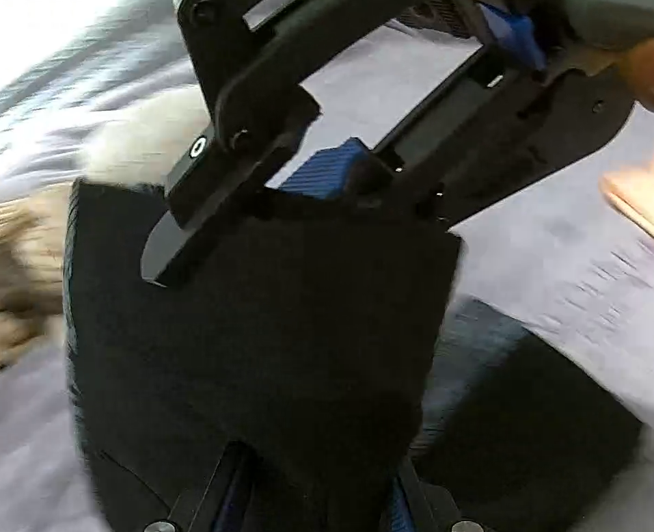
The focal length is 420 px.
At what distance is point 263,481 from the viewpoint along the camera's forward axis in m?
0.098

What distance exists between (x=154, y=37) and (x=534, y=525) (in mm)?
1652

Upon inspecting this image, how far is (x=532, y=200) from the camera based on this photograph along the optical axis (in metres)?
0.367

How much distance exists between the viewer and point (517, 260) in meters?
0.312

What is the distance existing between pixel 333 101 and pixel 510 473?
616 mm

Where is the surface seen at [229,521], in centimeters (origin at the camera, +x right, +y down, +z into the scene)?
(-2.1, 5.3, 7.5)

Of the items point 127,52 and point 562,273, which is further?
point 127,52

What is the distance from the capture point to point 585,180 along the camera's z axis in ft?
1.215

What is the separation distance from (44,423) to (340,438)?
0.304m

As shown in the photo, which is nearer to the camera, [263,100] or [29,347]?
[263,100]

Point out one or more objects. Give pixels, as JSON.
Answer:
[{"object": "black pants", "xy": [260, 355]}]

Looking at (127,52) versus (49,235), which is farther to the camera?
(127,52)

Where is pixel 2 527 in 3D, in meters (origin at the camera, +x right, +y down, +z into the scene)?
(-0.252, 0.186, 0.202)

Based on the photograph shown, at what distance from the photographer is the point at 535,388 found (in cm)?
22.9

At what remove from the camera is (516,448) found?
0.204 m

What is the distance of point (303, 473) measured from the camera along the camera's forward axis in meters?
0.093

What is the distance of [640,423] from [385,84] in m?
0.640

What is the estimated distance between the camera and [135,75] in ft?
4.084
